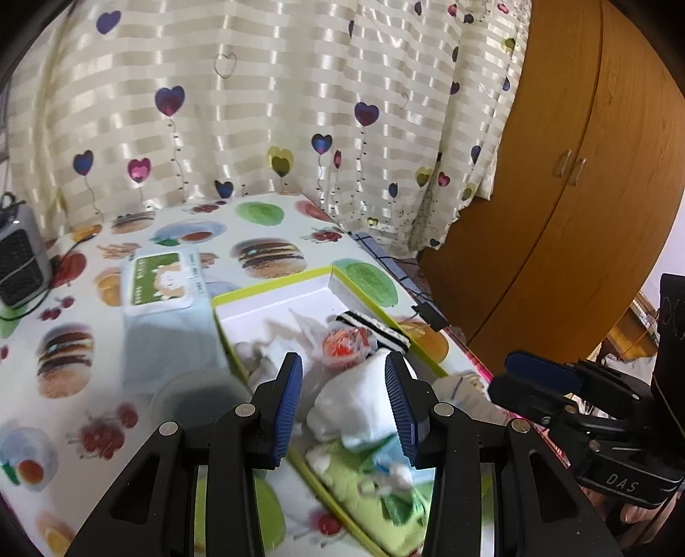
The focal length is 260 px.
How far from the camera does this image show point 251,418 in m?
0.072

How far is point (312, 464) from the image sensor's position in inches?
5.72

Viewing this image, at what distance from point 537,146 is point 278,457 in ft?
3.159

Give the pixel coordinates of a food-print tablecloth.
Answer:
[64,343]

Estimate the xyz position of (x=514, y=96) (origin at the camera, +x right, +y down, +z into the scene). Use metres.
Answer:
(0.567, -0.641, 0.545)

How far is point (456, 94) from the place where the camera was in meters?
0.582

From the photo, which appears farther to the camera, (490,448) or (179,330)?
(179,330)

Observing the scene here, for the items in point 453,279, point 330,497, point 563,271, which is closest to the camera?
point 330,497

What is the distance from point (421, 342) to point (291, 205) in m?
0.355

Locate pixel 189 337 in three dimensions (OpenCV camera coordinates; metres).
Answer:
(-0.115, 0.035, 0.173)

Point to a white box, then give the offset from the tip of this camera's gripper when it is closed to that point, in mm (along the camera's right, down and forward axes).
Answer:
(300,296), offset (-49, -29, 177)

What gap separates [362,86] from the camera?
19.07 inches

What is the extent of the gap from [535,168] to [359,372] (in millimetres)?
880

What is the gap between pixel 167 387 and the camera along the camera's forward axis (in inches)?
5.15

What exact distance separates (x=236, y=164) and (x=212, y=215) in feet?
0.456

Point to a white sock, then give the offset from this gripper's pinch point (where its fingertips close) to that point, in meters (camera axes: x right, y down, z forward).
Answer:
[355, 407], offset (0.008, 0.031, 0.009)

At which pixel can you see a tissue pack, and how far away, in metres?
(161,283), 0.183 metres

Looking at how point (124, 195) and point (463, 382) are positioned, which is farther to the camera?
point (124, 195)

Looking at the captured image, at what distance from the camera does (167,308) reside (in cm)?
16.8

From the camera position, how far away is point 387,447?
12.8cm

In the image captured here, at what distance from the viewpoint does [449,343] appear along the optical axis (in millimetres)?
308
